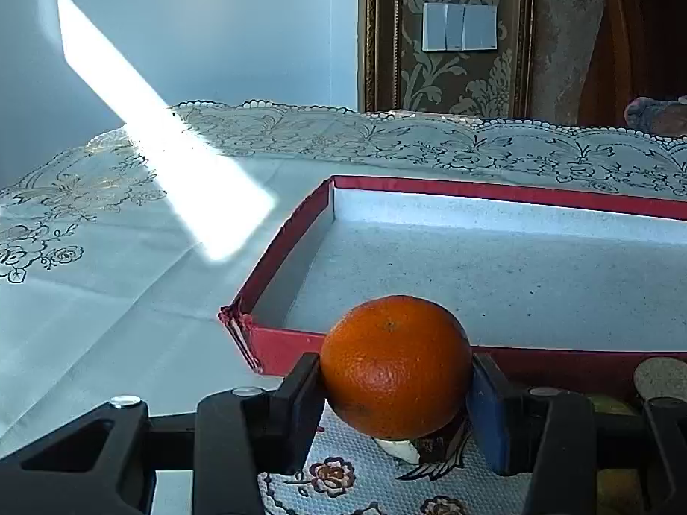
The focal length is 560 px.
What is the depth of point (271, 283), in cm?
29.6
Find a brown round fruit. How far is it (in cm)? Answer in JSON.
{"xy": [394, 362], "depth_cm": 13.4}
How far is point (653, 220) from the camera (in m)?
0.391
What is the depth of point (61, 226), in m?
0.395
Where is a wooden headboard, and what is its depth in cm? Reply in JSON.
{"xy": [681, 29], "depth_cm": 129.5}
